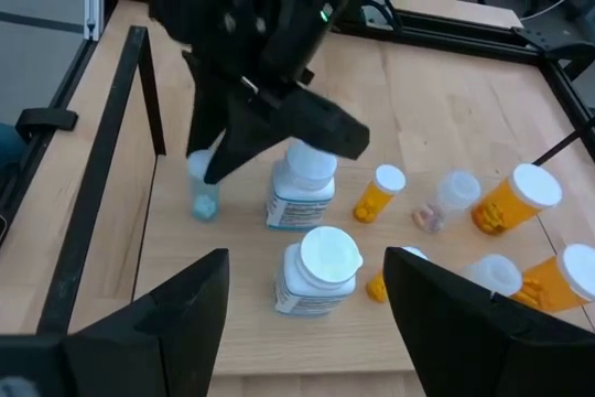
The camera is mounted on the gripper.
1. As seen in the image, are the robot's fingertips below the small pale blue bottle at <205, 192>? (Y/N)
Y
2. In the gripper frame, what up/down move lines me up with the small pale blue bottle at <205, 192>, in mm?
down by 39mm
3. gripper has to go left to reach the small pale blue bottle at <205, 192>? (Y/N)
Y
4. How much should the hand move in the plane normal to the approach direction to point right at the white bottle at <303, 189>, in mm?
right by 13mm, then down by 30mm
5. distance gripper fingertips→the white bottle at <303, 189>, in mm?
163mm
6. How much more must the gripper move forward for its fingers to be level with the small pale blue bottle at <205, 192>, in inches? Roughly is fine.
7in
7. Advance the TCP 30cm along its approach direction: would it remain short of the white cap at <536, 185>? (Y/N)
N
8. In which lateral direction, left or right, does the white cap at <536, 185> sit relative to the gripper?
right
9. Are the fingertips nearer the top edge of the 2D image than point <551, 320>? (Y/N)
Y
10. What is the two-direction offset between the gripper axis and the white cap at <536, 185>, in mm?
right by 222mm, then down by 41mm
